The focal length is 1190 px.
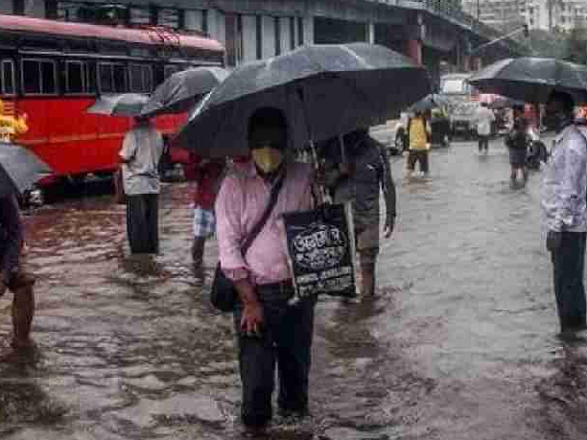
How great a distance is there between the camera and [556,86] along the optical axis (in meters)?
9.25

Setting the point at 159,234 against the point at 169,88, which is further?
the point at 159,234

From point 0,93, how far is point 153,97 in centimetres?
911

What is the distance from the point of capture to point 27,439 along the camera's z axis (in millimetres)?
6401

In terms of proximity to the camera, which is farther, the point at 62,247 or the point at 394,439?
the point at 62,247

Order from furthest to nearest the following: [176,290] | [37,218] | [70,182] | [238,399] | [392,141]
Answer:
[392,141] → [70,182] → [37,218] → [176,290] → [238,399]

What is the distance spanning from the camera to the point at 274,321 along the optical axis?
244 inches

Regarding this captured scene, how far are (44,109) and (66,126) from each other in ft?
2.98

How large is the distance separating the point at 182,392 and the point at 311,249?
189 cm

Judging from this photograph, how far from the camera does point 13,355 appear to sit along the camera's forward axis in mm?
8419

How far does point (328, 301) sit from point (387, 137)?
32389mm

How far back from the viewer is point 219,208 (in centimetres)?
613

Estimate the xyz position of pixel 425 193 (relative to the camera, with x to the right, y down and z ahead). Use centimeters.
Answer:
(243, -50, 2221)

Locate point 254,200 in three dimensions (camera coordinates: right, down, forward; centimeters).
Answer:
(-20, -10, 610)

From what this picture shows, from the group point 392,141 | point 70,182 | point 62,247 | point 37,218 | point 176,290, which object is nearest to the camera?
point 176,290

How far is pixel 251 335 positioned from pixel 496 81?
14.6 feet

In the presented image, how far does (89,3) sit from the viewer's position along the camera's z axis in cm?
3522

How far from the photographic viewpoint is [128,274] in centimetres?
1226

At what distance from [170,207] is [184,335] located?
11.5m

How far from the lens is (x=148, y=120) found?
491 inches

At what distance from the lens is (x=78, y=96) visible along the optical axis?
22605 mm

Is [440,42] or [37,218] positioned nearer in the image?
[37,218]

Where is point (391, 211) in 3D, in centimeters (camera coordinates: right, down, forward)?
(90, -8, 1100)
